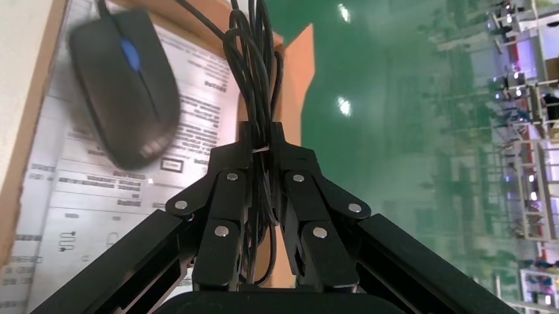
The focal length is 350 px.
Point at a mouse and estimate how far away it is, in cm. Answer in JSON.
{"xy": [125, 85], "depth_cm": 23.9}
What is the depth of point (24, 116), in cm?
20.7
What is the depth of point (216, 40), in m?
0.30
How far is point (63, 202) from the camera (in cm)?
22.0
